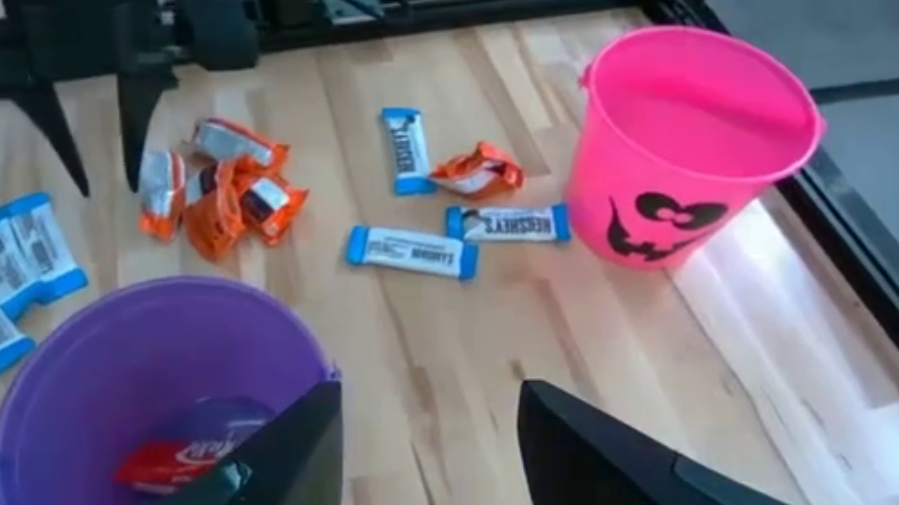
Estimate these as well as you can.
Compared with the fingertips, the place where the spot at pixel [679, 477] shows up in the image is lower.
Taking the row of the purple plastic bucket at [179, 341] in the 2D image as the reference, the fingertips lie below it.
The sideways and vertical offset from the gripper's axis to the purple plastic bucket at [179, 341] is 0.126 meters to the left and 0.071 meters down.
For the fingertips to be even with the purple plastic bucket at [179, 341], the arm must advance 0.198 meters.
